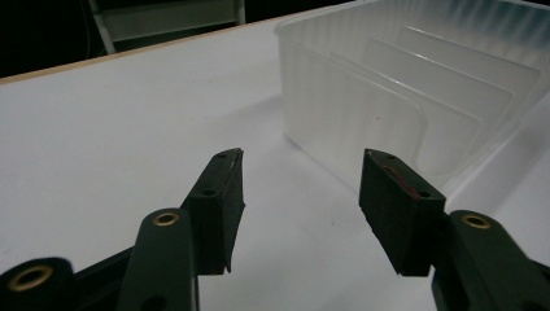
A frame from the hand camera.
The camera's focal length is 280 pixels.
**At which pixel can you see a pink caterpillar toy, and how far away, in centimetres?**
no pink caterpillar toy in view

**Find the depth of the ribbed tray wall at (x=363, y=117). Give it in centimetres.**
15.9

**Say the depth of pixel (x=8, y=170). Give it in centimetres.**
21.0

